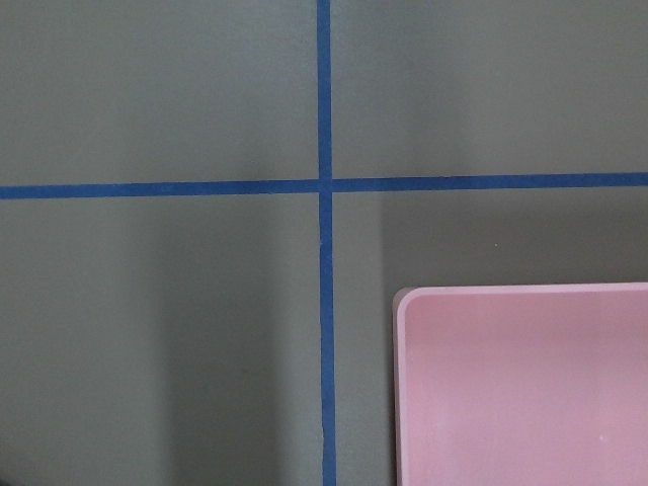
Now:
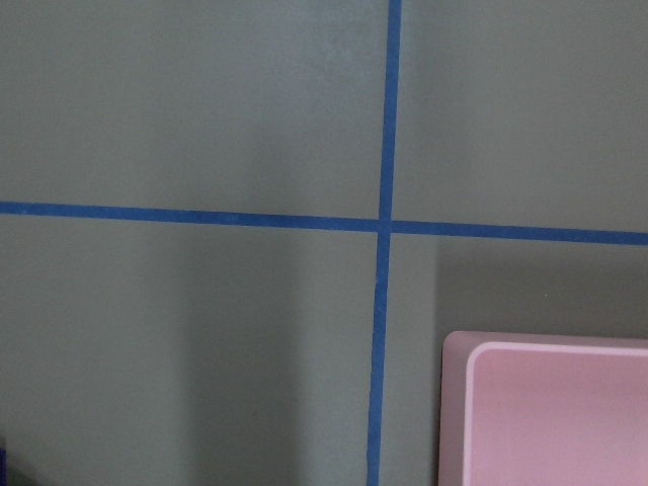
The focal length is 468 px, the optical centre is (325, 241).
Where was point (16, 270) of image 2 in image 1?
out of view
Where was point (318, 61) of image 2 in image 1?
[245, 18]
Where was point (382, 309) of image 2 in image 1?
[328, 271]
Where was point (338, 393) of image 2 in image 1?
[289, 360]
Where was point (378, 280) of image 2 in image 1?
[322, 242]
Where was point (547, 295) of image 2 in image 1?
[496, 245]
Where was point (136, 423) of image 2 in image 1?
[84, 405]
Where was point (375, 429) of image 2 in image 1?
[328, 395]
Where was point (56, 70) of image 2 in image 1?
out of view
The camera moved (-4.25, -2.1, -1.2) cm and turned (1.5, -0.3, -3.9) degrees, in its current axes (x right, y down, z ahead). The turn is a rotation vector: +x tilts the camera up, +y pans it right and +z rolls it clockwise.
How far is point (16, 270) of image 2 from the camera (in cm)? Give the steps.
Match in image 1: out of view, so can't triangulate
Depth by eye ≈ 37.9 cm
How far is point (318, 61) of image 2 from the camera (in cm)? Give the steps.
Match in image 1: (245, 18)
Lens distortion: small
With the camera's turn undone = (245, 18) rotated by (-1.5, 0.3, 3.9) degrees = (263, 28)
Shift in x = 263 − 318 = -55 px
Pixels from centre = 263 − 325 = -62 px
Depth = (focal length × move right − pixels from centre × move ahead) / shift = (468 × (-4.25) − (-62) × (-1.2)) / (-55) = (-1989 − 74.4) / (-55) = -2063.4 / (-55) = 37.5 cm
